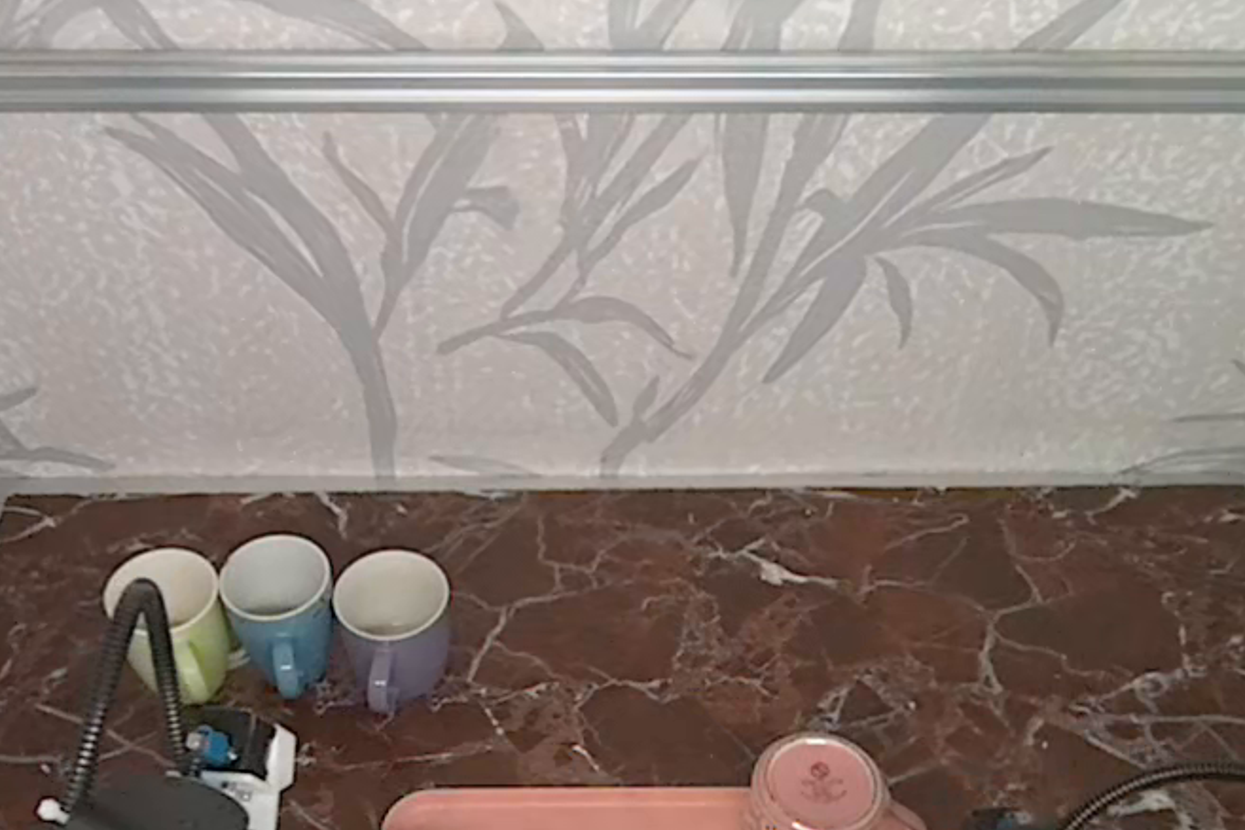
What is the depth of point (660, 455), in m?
1.265
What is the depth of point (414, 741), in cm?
107.6
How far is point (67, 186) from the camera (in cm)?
104.8
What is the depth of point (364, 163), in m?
1.042
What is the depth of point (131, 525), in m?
1.226
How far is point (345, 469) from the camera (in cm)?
127.1
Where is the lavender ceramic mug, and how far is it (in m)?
(396, 607), 1.085 m
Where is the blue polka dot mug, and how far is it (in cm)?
(275, 586), 107.7 cm
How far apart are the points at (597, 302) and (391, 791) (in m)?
0.430
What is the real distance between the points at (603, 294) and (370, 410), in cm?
23.5
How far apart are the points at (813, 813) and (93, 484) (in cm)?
73.8
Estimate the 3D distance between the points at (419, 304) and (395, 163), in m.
0.128
